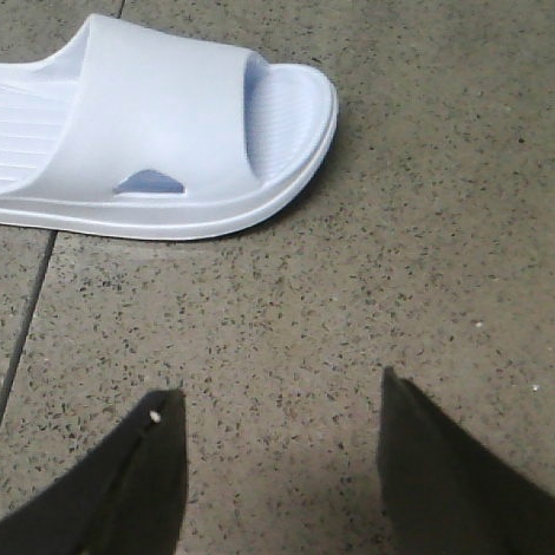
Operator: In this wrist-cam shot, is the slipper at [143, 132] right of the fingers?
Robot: no
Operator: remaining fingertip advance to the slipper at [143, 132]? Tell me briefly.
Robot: I'd say 15.9 cm.
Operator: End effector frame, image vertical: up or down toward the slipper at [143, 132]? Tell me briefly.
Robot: The answer is up.
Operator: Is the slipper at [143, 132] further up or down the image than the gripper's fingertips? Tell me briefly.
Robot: The slipper at [143, 132] is further up in the image.
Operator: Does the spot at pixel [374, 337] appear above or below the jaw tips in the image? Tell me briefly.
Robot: In the image, the spot at pixel [374, 337] is above the jaw tips.
